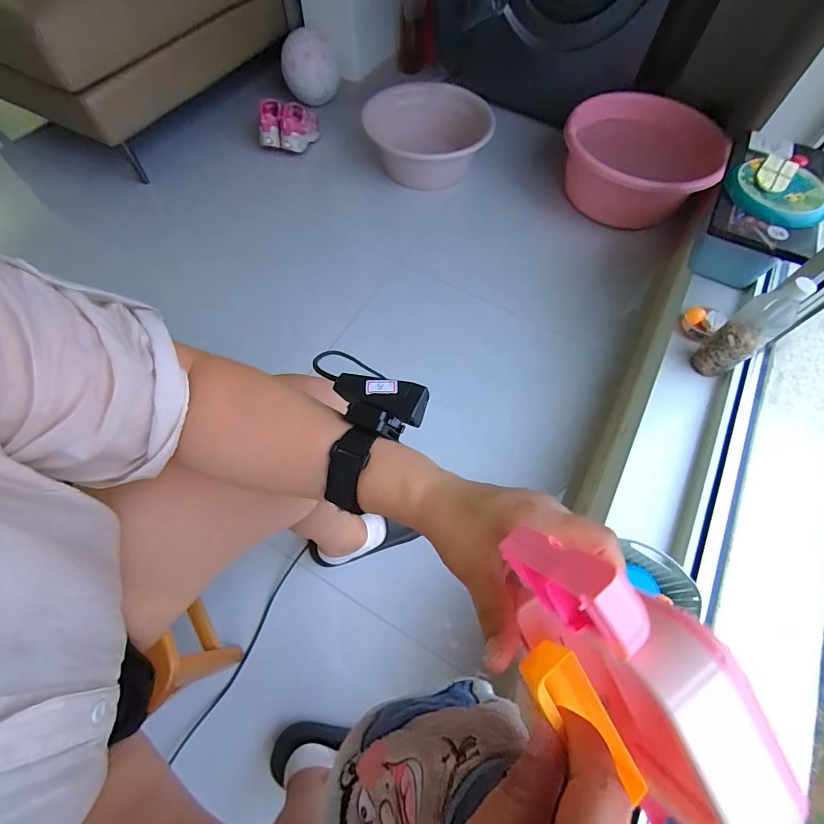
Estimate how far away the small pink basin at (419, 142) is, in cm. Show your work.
Endpoints: (363, 127), (494, 127)
Actual size ≈ 42.3 cm
Size in the image = 494 - 363 = 131 px
Focal length ≈ 390 px
Distance = focal length · actual size / size in the image = 390 · 42.3 / 131 = 125.9 cm
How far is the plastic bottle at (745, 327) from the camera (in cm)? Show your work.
Endpoints: (697, 373), (811, 280)
Actual size ≈ 26.3 cm
Size in the image = √((811 - 697)² + (373 - 280)²) = 147 px
Distance = focal length · actual size / size in the image = 390 · 26.3 / 147 = 69.8 cm
